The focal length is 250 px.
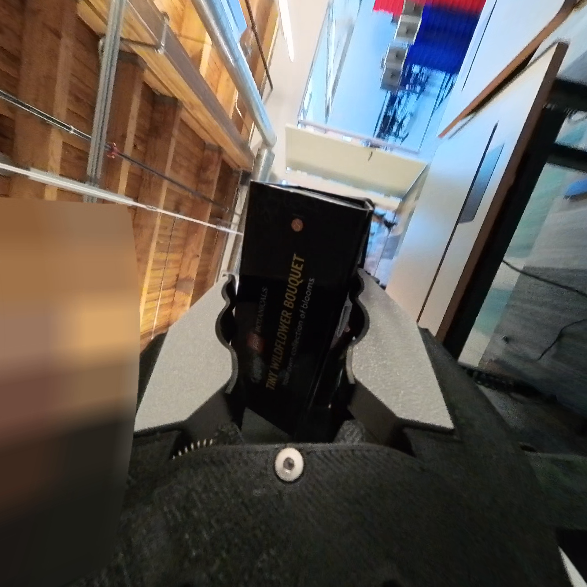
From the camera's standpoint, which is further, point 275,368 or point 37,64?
point 37,64

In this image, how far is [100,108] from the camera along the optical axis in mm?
1638

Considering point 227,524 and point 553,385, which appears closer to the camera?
point 227,524

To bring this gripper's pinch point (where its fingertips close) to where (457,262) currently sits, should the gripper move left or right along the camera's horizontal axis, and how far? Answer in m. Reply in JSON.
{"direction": "right", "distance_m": 0.579}

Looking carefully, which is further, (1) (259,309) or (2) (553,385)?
(2) (553,385)

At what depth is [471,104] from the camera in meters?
1.075

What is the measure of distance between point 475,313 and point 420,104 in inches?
217.28

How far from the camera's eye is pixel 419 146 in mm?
4748

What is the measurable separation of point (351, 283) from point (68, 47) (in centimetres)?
269.2

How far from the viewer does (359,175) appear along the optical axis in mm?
4531

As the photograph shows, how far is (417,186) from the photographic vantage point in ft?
13.557

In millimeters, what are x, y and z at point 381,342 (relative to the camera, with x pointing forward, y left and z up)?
(84, -30, -17)

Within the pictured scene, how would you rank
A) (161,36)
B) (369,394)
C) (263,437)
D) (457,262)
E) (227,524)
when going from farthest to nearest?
(161,36), (457,262), (263,437), (369,394), (227,524)

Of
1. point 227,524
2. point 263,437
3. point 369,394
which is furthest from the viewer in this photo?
point 263,437

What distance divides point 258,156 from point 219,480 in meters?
4.849

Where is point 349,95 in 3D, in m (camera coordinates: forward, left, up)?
(4.655, -1.060, 3.736)

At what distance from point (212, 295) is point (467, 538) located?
102 mm

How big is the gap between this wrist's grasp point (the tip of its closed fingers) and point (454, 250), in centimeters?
97.7

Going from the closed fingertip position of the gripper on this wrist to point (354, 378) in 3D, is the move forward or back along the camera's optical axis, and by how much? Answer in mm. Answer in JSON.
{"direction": "back", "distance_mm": 81}

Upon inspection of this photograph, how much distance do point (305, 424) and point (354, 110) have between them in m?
5.897

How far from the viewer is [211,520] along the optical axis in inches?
1.69

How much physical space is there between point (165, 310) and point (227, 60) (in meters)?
3.595

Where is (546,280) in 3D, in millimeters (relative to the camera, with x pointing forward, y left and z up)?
(1295, -1332, 70)

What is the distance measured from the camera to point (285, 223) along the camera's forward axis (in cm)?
10.9

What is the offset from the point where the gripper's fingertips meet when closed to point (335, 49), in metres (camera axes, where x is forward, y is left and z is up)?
(4.402, -0.779, 4.497)

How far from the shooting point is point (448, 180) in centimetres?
115.6

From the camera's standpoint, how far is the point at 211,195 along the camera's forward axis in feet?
13.418
